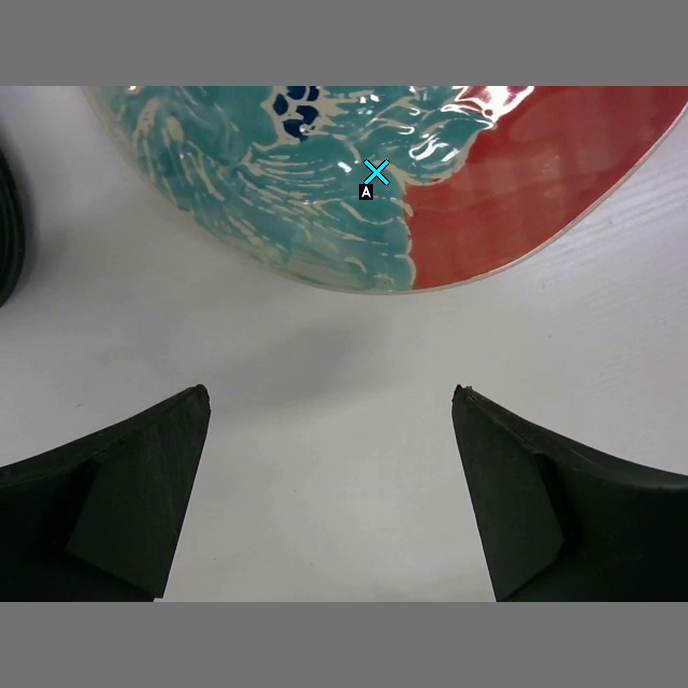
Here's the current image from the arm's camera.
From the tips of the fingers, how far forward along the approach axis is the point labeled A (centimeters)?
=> 7.9 cm.
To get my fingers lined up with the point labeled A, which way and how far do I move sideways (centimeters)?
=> It's 1.9 cm right.
